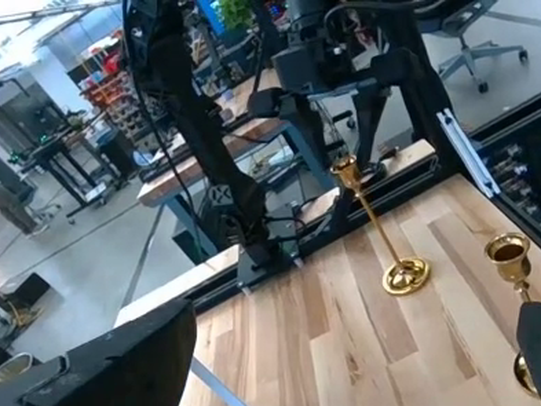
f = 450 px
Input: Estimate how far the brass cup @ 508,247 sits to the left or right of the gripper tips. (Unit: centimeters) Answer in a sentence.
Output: The sideways correction needed to align the end effector with the brass cup @ 508,247 is 13.0 cm to the right.
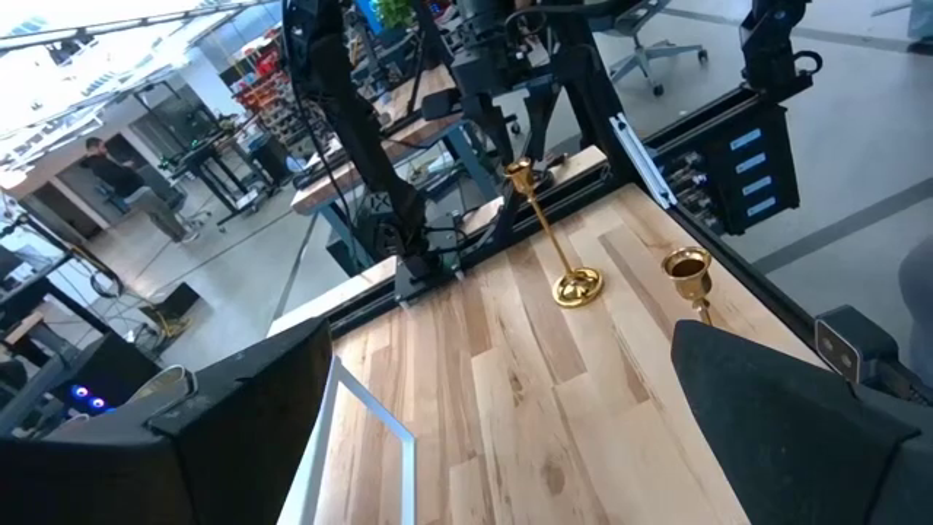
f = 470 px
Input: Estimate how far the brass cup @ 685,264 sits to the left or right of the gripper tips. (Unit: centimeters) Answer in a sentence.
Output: The sideways correction needed to align the end effector with the brass cup @ 685,264 is 14.4 cm to the right.
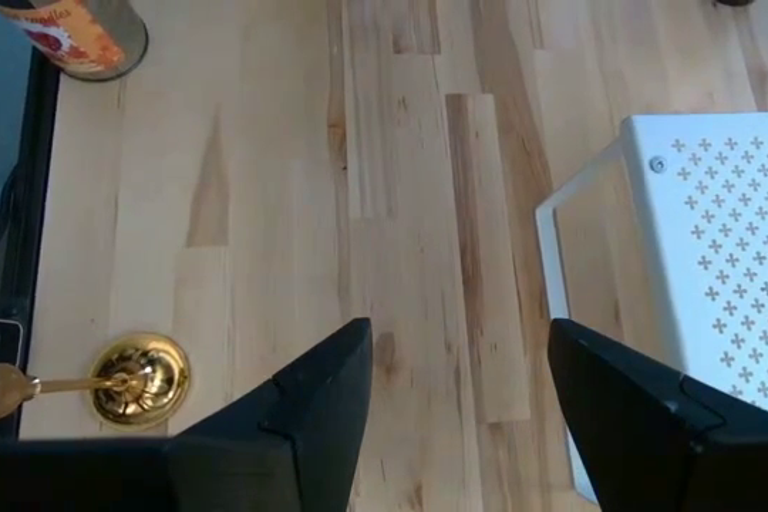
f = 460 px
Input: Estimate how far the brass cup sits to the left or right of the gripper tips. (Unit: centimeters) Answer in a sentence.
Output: The sideways correction needed to align the end effector with the brass cup is 20.8 cm to the left.
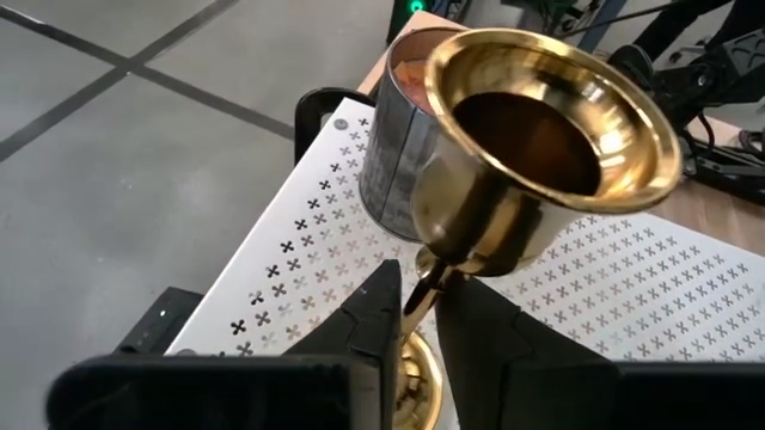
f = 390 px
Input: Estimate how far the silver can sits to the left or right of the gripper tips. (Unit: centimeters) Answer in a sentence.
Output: The sideways correction needed to align the end effector with the silver can is 0.4 cm to the left.
